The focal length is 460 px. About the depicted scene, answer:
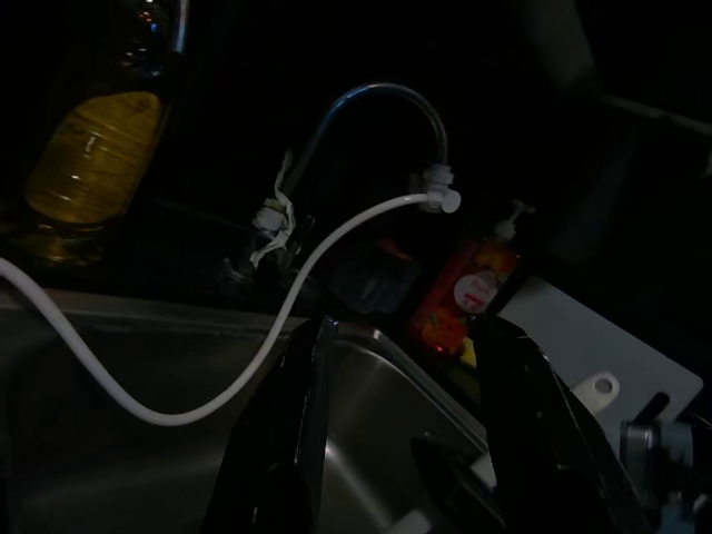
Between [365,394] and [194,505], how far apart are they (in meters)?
0.274

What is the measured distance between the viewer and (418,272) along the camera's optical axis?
767mm

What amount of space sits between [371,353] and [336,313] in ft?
0.266

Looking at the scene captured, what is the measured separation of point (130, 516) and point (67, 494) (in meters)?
0.065

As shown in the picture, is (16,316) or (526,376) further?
(16,316)

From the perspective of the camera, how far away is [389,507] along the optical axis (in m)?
0.635

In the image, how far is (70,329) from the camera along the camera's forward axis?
35.5cm

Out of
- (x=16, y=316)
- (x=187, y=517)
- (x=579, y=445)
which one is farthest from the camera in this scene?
(x=187, y=517)

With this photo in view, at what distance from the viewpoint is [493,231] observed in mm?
728

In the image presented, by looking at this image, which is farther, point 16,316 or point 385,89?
point 385,89

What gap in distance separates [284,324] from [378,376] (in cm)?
19.4

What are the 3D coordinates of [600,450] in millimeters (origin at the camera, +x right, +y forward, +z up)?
(35, 67, -28)

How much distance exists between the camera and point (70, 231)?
0.390 m

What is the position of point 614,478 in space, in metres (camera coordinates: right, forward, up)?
(0.035, 0.062, -0.030)

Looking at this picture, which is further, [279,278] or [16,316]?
[279,278]

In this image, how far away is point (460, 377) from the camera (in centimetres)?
70.1

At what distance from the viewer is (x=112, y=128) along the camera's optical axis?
370 mm

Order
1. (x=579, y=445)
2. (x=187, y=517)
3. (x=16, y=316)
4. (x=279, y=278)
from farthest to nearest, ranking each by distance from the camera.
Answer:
(x=279, y=278) → (x=187, y=517) → (x=16, y=316) → (x=579, y=445)

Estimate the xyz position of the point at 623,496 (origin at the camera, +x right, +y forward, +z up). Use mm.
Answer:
(35, 61, -31)

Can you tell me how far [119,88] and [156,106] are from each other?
0.032 meters

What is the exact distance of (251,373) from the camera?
52.1cm

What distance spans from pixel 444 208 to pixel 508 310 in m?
0.408

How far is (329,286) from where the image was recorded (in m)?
0.715
